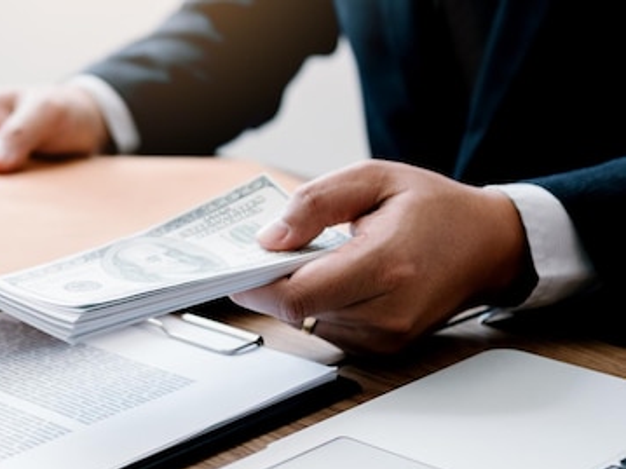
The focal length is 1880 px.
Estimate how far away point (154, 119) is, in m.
1.048
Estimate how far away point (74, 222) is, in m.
0.855
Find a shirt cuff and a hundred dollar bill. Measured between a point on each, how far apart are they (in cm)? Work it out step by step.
Shirt cuff: at (550, 244), depth ≈ 77.6 cm
Hundred dollar bill: at (171, 253), depth ≈ 76.8 cm
Difference across the image ≈ 15.7 cm
Depth difference = 77.6 − 76.8 = 0.8 cm
Straight-line distance = √(difference across the image² + depth difference²) = √(15.7² + 0.8²) = 15.7 cm
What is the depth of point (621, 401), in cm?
69.2
